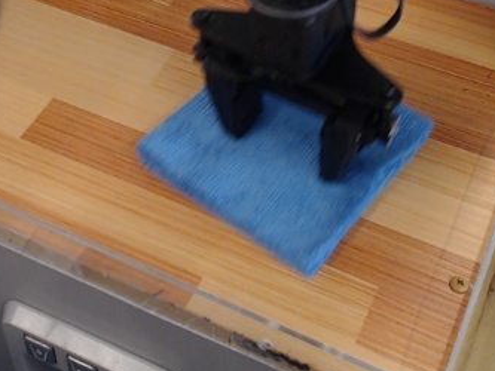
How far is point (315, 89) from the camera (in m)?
0.406
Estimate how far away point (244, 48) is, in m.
0.401
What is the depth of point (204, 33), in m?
0.421
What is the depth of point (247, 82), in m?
0.423
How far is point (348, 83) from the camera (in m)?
0.383
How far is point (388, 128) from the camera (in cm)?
39.1
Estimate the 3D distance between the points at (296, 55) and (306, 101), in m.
0.036
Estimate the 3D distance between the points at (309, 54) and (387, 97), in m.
0.037
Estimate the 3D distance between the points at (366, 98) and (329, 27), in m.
0.034
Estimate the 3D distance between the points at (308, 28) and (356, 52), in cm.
4.0
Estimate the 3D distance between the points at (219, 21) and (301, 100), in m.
0.052
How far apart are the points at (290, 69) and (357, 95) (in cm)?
3.1
